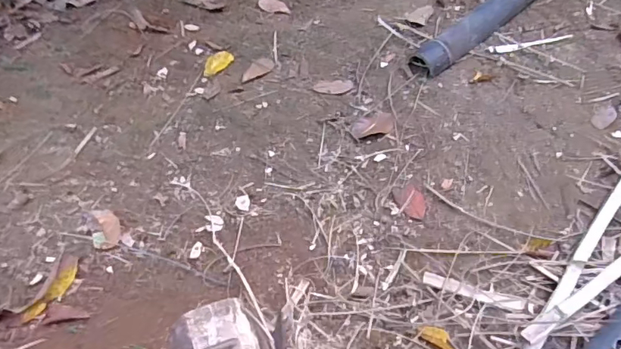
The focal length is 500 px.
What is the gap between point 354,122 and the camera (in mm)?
1223

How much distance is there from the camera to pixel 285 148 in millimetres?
1195

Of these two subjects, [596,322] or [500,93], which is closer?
[596,322]

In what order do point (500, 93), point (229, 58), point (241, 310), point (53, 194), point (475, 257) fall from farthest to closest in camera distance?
point (229, 58), point (500, 93), point (53, 194), point (475, 257), point (241, 310)

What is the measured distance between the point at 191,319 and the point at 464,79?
0.938 meters

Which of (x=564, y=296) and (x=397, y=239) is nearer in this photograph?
(x=564, y=296)

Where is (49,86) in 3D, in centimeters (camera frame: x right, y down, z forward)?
(-69.0, -23.3, 143.0)

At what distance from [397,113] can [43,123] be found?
887 millimetres

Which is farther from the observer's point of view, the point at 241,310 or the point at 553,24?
the point at 553,24

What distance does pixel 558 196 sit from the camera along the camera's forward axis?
3.354 feet

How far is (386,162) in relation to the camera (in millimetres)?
1130

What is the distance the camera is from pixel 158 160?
120.3cm

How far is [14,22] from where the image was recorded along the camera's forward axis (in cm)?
171.9

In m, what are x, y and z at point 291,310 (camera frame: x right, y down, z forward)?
(-0.029, 0.243, 0.888)

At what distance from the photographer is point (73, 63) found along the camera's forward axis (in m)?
1.501

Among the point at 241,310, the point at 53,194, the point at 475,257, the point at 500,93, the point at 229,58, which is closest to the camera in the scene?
the point at 241,310

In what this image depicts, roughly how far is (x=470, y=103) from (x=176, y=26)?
2.998ft

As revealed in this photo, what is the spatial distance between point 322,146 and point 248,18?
2.038 feet

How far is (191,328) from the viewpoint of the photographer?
0.769 m

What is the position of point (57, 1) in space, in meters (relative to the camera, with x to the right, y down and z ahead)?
(-0.845, -0.584, 1.814)

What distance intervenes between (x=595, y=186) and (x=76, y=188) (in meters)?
1.145

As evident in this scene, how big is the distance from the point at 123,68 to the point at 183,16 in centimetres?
27.5

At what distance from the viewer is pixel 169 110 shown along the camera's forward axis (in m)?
1.326
